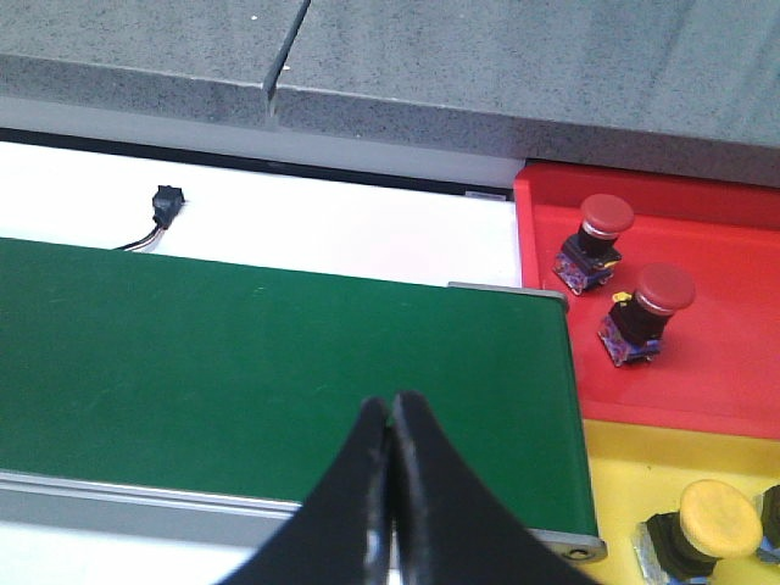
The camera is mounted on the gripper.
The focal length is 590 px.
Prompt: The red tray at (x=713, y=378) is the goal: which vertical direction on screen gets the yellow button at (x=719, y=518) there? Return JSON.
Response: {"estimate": "up"}

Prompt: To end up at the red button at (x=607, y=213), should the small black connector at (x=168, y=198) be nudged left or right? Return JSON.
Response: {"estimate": "right"}

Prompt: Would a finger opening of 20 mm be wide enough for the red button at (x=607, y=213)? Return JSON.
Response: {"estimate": false}

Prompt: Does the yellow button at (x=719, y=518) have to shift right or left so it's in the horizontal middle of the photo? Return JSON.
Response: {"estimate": "left"}

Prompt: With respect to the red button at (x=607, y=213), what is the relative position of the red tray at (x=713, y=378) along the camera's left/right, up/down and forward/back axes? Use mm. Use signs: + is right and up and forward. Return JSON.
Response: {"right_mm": 75, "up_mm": -119, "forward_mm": 0}

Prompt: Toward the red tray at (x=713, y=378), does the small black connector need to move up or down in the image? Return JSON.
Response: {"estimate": "down"}

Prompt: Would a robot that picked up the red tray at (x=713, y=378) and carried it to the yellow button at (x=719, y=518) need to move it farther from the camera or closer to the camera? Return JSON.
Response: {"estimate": "closer"}

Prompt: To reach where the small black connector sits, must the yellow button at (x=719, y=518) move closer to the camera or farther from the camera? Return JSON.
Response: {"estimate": "farther"}

